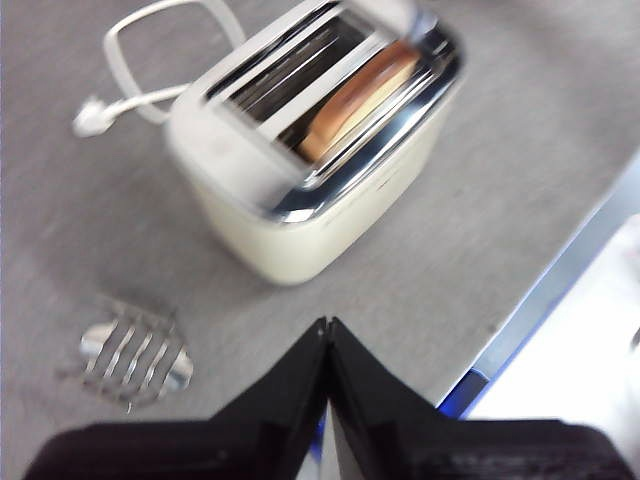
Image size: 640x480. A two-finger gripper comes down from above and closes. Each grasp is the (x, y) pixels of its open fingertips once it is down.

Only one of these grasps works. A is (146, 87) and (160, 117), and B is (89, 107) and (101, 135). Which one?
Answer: B

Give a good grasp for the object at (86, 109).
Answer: [[116, 92], [119, 138]]

